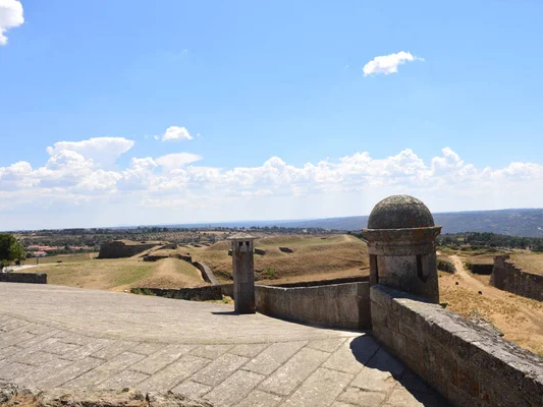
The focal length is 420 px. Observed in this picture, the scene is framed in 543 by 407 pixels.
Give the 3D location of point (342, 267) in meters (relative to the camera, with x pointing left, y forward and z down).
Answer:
(-7.35, 43.38, 6.58)

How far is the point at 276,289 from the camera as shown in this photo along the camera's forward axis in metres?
12.2

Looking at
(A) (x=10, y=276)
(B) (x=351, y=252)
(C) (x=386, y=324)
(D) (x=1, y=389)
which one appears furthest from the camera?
(B) (x=351, y=252)

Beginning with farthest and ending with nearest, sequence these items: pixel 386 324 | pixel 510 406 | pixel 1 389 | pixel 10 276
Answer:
pixel 10 276
pixel 386 324
pixel 1 389
pixel 510 406

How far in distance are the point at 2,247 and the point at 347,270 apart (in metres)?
31.7

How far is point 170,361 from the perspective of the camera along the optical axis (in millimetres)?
5518

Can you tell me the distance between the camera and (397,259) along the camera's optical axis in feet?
21.3

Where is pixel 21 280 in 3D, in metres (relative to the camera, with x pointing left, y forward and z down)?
(12.07, 20.81, 3.74)

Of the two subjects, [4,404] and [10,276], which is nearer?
[4,404]

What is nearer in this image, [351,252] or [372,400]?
[372,400]

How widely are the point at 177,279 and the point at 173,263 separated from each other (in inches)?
342

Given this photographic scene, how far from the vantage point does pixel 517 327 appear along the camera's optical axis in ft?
62.8

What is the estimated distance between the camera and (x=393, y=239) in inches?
252

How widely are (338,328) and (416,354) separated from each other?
3.04m

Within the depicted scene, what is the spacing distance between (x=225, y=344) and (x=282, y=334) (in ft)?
3.85

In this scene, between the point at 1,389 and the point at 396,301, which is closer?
the point at 1,389

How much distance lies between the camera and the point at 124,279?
28.5 metres

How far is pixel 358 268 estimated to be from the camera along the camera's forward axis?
138ft

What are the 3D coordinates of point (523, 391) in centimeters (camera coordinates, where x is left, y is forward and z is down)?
(-191, 317, 143)

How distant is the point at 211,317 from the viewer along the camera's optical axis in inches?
406

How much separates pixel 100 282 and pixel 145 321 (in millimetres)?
21302

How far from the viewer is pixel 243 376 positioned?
510 cm

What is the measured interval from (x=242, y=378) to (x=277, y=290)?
698 cm
